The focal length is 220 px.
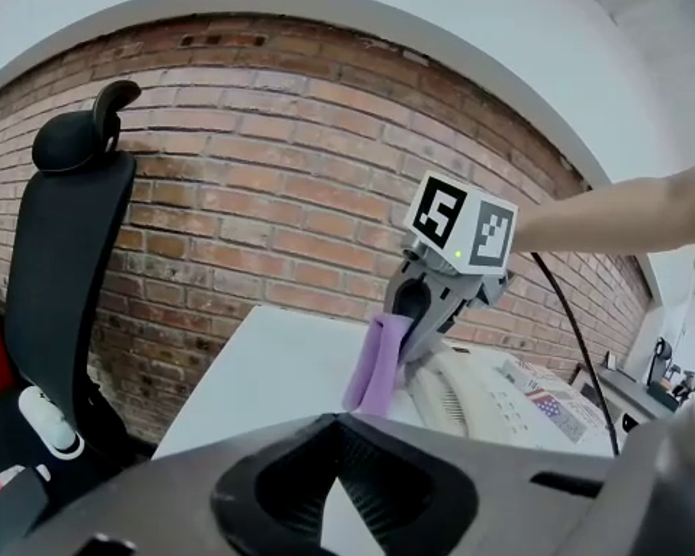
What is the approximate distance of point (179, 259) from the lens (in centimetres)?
43.1

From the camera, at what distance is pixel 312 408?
21.7 cm

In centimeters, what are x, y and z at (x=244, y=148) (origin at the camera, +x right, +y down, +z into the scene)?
(-21.6, -28.6, 41.9)

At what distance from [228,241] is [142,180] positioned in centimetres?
27.3

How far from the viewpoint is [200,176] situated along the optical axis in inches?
16.19

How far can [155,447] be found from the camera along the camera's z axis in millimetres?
503

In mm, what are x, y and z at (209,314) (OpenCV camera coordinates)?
(-333, 81, 466)

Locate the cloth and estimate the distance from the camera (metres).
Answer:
[375,363], 0.225 metres

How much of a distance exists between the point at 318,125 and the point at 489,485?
56.6cm

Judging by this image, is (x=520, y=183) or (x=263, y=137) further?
(x=520, y=183)

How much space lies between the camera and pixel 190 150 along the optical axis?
39.5 cm

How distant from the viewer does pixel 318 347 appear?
1.197 ft

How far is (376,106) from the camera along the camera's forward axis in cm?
44.9

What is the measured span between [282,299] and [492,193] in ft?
2.031

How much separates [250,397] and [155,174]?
0.535 metres

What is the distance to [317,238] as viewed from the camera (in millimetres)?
482

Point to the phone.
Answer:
(491, 391)

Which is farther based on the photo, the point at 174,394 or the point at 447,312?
the point at 174,394

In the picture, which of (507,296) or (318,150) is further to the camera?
(507,296)
